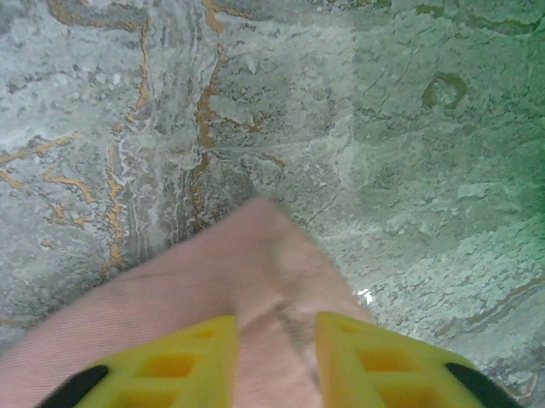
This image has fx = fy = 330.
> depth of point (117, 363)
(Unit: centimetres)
Roughly 6.6cm.
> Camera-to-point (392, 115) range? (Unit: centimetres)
Roughly 10.5cm.
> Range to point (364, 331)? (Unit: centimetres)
Roughly 7.8cm.
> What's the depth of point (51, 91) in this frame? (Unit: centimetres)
Roughly 9.2cm.
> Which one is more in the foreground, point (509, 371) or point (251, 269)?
Point (251, 269).
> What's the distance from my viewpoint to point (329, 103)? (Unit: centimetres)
Roughly 10.1cm.
